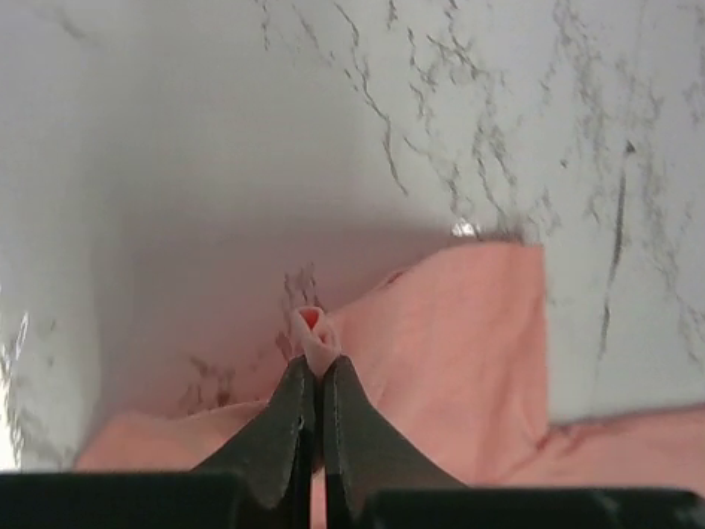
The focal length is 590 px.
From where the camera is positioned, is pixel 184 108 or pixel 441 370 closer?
pixel 184 108

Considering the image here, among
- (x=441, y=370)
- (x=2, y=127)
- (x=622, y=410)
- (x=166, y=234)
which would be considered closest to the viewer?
(x=2, y=127)

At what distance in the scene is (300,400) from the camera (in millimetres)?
106

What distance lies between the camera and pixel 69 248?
0.179 metres

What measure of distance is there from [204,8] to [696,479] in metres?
0.352

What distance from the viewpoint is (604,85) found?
9.93 inches

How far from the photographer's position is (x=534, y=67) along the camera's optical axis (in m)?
0.236

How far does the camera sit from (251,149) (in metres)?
0.196

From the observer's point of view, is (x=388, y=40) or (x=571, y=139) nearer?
(x=388, y=40)

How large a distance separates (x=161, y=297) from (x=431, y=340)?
106mm

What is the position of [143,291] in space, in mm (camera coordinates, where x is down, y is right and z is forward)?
(9, -69, 190)

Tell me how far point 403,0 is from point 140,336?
14.7cm

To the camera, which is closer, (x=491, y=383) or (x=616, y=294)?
(x=491, y=383)

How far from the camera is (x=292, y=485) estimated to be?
70 millimetres

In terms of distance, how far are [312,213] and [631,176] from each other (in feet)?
0.502

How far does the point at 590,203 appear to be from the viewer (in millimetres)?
262

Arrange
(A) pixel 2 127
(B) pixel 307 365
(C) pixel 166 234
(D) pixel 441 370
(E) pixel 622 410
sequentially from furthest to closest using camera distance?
(E) pixel 622 410 → (D) pixel 441 370 → (C) pixel 166 234 → (A) pixel 2 127 → (B) pixel 307 365

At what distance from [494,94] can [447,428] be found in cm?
13.7

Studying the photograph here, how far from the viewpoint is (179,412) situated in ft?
0.663

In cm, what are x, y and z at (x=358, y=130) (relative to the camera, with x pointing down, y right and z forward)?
(-4.7, 0.2, 21.1)

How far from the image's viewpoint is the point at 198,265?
0.196m

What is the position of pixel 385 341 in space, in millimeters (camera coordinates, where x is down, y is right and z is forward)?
(30, 13, 226)

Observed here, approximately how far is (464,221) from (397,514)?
0.211m
